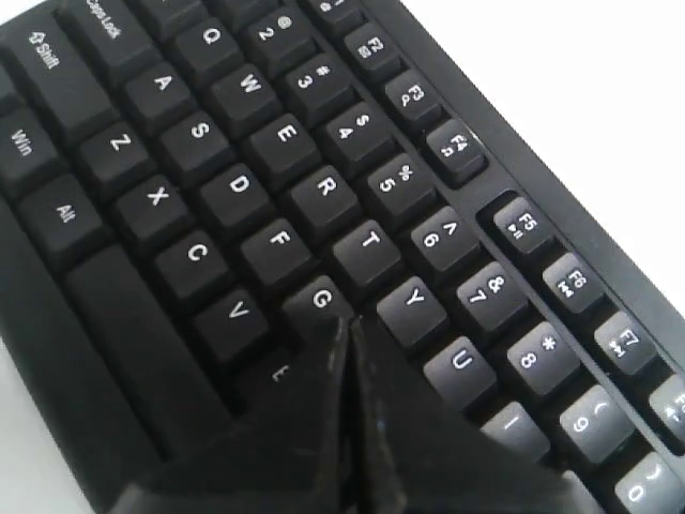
> In order to align with the keyboard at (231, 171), should the arm translate left or right?
left
> how far ahead of the gripper tips is the keyboard along its axis
Report lengths in cm.
3.9
> What vertical correction in the tool frame aligns the tool tip with the keyboard (cm)? Positive means up.
+4.0
